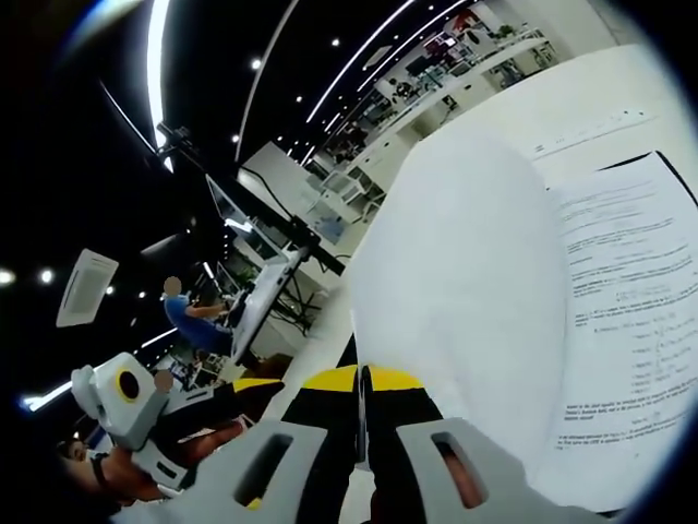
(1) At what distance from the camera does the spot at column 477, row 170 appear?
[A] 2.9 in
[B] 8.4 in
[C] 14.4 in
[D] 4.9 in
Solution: C
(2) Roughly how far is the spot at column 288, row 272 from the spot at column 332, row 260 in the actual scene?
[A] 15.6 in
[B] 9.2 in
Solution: B
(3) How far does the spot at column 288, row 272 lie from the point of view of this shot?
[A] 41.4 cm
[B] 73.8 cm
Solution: A
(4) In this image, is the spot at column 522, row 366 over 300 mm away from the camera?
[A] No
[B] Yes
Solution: A
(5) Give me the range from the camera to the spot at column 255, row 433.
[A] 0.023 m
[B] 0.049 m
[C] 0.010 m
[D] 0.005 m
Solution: B
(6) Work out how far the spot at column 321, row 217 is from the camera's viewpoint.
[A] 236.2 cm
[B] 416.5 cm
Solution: B
